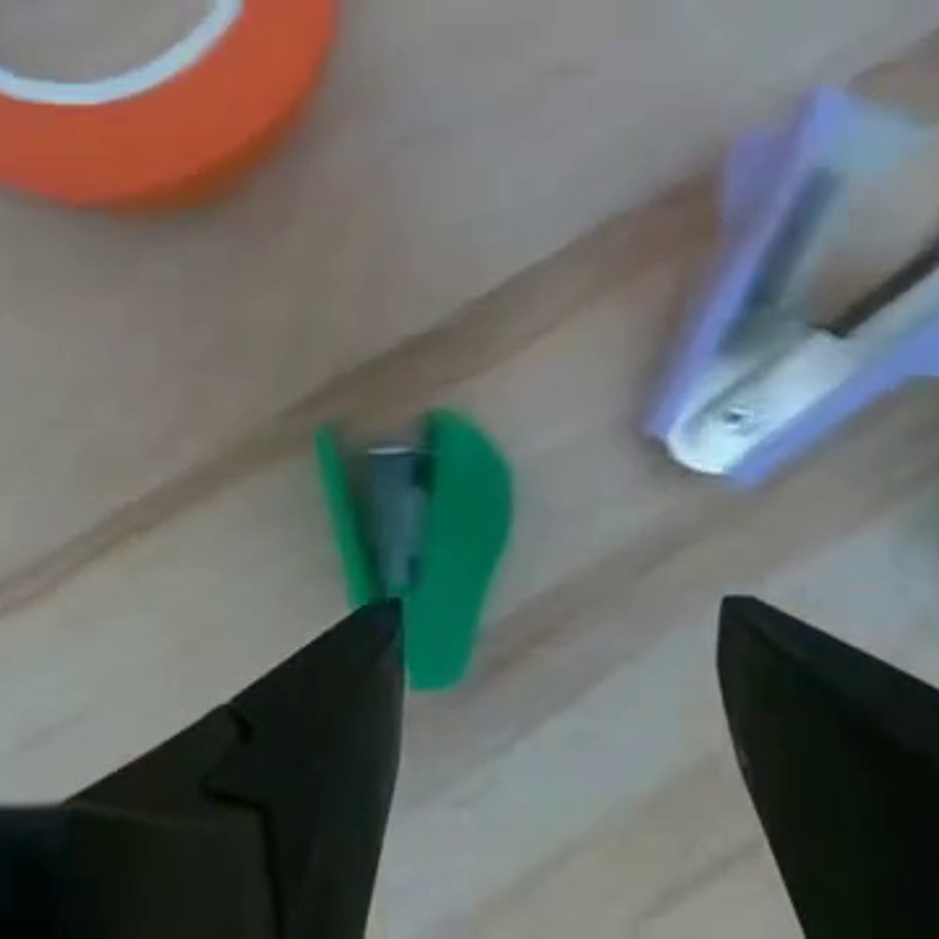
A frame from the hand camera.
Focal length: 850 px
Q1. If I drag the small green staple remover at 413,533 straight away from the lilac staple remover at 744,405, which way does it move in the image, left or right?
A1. Left

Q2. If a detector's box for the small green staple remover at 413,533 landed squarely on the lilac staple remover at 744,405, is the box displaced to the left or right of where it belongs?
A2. Right

